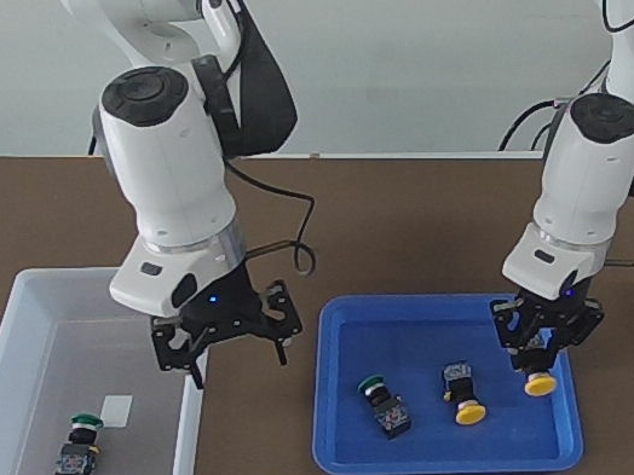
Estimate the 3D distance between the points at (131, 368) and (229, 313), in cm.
34.8
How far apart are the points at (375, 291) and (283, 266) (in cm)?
14.4
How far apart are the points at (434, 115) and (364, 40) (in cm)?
30.2
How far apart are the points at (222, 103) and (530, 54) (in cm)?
133.8
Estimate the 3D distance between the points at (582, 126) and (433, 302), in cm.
40.9
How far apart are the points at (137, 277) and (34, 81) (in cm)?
146.7
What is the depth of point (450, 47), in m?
1.822
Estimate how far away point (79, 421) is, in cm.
92.0
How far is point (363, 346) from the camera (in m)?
1.023
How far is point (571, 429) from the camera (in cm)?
93.8
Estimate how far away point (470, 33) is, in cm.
178.2
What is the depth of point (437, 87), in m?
1.927
